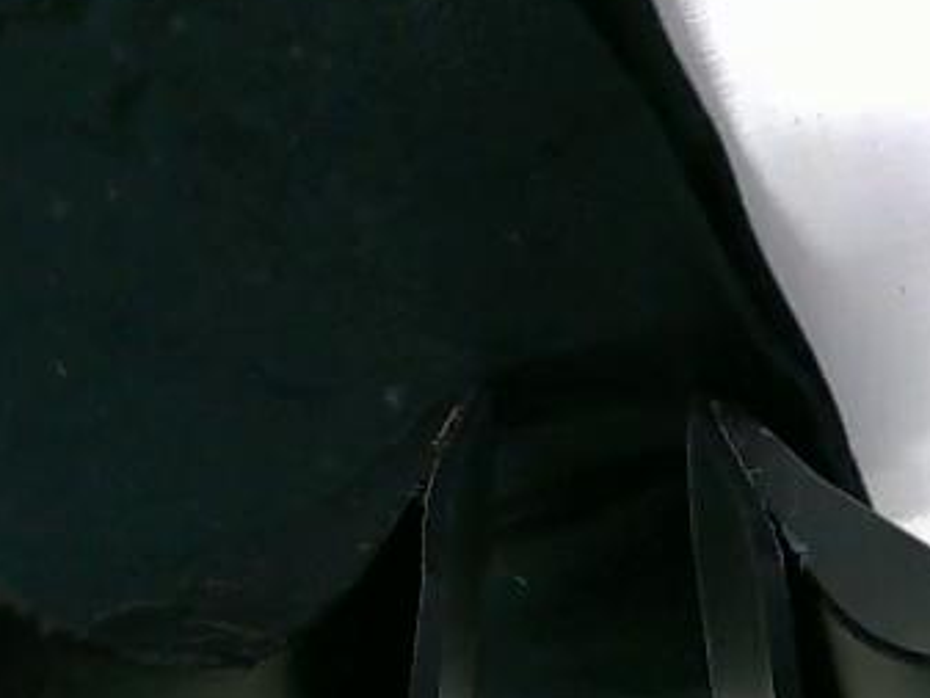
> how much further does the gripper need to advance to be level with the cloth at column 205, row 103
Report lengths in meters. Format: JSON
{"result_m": 0.033}
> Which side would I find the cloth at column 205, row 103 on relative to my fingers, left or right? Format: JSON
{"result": "left"}
